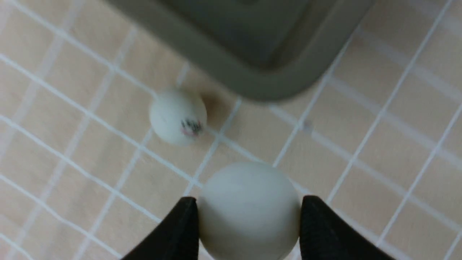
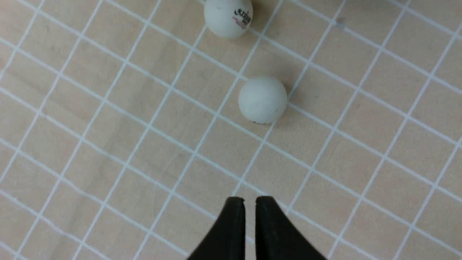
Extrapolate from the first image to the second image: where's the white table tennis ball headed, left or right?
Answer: right
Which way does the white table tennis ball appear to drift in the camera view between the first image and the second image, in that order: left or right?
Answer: right
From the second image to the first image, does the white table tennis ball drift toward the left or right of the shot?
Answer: left
